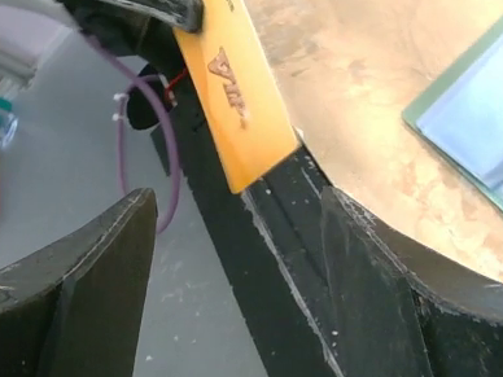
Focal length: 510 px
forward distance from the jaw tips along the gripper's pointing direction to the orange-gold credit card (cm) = 6
